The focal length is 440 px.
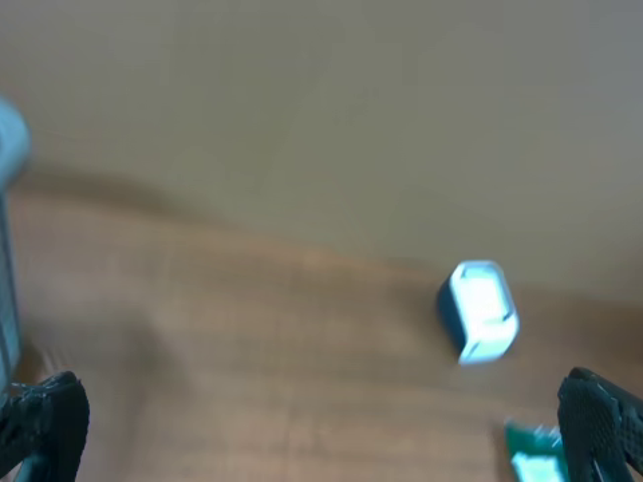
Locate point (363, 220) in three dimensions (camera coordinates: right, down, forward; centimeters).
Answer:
(6.7, -3.2, 68.3)

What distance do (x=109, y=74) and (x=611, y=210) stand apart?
2.401 ft

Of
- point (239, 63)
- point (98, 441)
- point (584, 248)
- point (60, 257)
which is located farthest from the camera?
point (584, 248)

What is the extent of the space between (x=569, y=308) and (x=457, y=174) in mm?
330

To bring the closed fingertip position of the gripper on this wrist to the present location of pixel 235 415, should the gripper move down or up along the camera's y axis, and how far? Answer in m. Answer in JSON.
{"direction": "down", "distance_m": 0.154}

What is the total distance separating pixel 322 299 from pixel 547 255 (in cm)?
41.3

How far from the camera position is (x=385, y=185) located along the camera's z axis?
0.63m

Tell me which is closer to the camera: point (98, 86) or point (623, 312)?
point (98, 86)

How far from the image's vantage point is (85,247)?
0.56 m

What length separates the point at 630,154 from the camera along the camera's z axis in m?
0.58

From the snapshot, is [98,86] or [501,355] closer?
[98,86]

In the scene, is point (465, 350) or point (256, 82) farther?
point (465, 350)

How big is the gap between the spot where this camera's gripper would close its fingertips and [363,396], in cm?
45.5

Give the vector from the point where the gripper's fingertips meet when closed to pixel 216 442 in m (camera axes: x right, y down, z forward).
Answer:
(-0.109, 0.172, 0.350)

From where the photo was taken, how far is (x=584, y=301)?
0.75 metres

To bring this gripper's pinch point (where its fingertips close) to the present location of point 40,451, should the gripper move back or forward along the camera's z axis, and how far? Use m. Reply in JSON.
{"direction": "back", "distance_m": 0.019}

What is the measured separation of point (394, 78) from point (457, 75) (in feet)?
0.24

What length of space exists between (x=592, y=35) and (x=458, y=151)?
0.20 m

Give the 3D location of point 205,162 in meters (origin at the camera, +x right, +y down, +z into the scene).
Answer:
(-0.161, -0.109, 0.613)

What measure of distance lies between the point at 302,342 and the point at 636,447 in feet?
1.62

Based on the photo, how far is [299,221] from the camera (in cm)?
68.8

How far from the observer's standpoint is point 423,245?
723 mm

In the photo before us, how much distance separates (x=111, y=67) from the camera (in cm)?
51.4

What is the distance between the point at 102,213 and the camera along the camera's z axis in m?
0.61

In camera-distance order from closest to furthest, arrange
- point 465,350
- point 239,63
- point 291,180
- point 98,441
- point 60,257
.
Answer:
point 98,441
point 239,63
point 60,257
point 465,350
point 291,180

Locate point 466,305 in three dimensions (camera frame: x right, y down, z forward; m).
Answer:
(0.198, 0.089, 0.586)

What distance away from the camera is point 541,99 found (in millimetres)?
525
